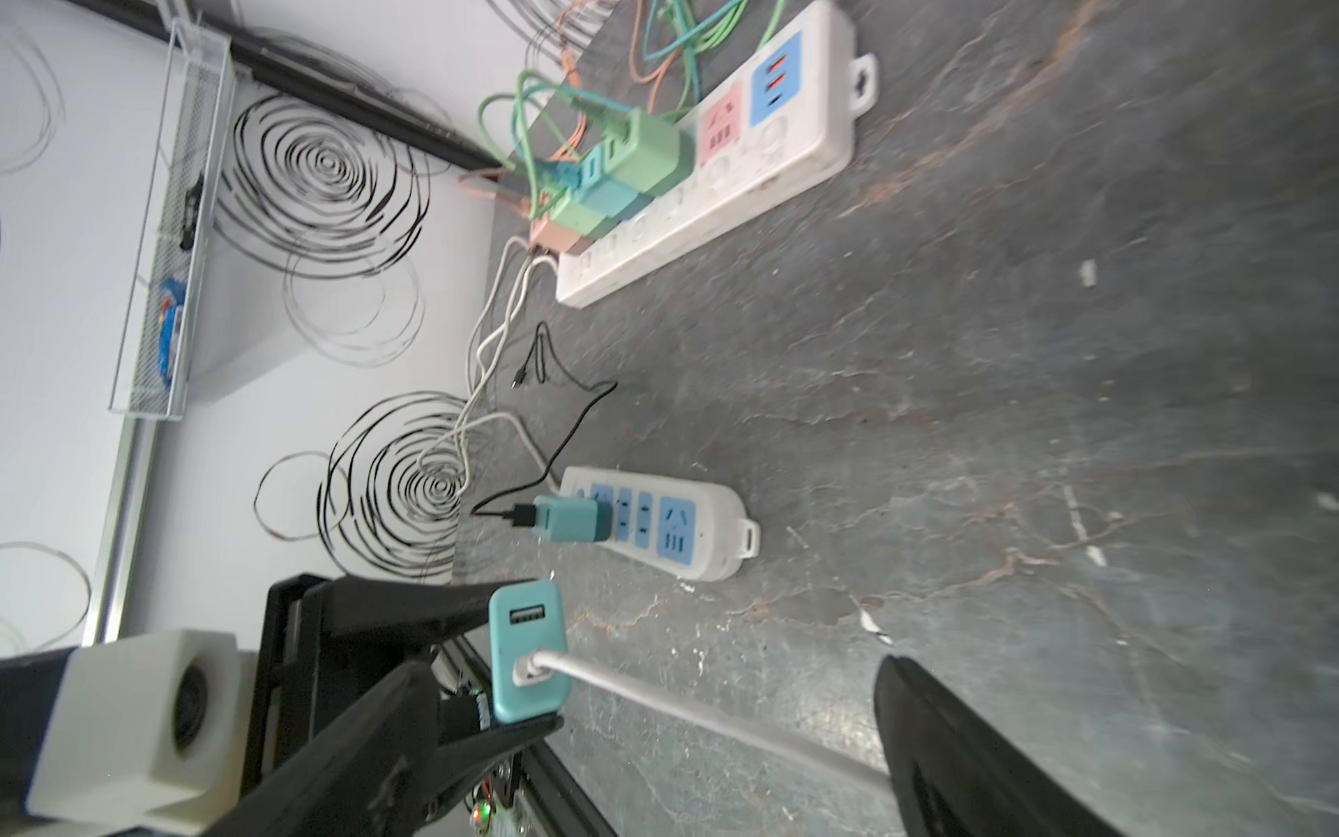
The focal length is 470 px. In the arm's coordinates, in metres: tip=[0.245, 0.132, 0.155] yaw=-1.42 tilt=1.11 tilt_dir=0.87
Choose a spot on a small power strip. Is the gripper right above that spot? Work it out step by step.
Small power strip: pixel (696, 529)
Spot straight below the gripper: (956, 620)
Gap right in the image ≈ -0.116 m
Gap up in the image ≈ 0.037 m
Image right, in the arm's axes = (cos(yaw), sin(yaw)) = (cos(-1.42), sin(-1.42)) = (0.150, -0.989)
Image up, in the arm's axes = (-sin(yaw), cos(yaw)) = (0.989, 0.150)
Move = gap right · image right + gap up · image up = -0.116 · (0.150, -0.989) + 0.037 · (0.989, 0.150) = (0.019, 0.120) m
Target = tip + move = (0.245, 0.132) + (0.019, 0.120) = (0.264, 0.252) m
Distance to move = √(0.019² + 0.120²) = 0.121 m
Lined up (within 0.02 m)? 0.121 ≥ 0.02, so no
